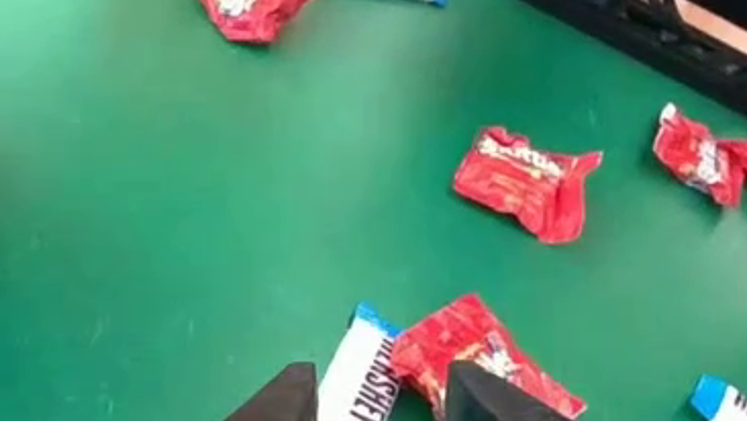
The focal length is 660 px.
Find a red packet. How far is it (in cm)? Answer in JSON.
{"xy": [521, 180], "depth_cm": 37.1}
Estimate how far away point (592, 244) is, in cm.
37.6
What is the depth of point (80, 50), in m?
0.345
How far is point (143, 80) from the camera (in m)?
0.344
